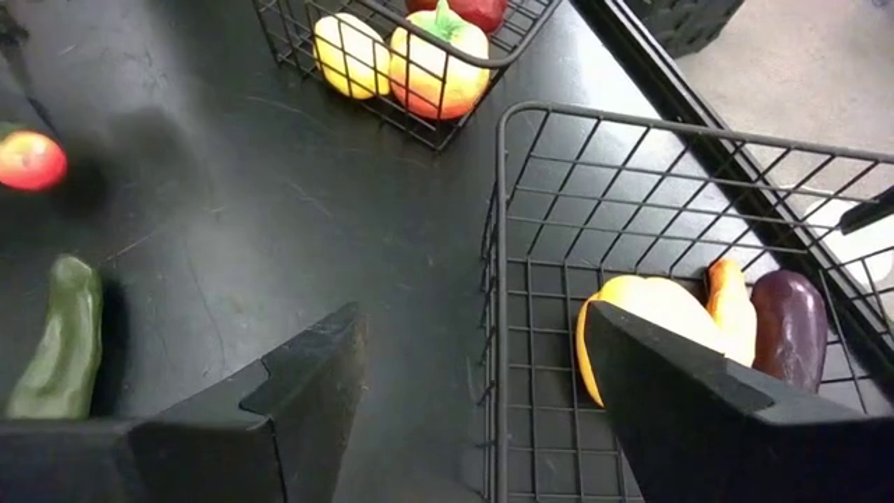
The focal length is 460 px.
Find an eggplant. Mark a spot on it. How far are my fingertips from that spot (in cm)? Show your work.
Where the fingertips would meet: pixel (488, 328), depth ≈ 10.9 cm
Eggplant: pixel (787, 299), depth ≈ 30.9 cm
Forward = object depth - fingertip depth = 30.9 - 10.9 = 20.0 cm
Right of the fingertips ≈ 22.3 cm
Down from the fingertips ≈ 1.5 cm
Straight-line distance = sqrt(forward^2 + right^2 + down^2) = sqrt(20.0^2 + 22.3^2 + 1.5^2) = 30.0 cm
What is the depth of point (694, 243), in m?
0.338
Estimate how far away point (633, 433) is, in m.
0.087
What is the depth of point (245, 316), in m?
0.289
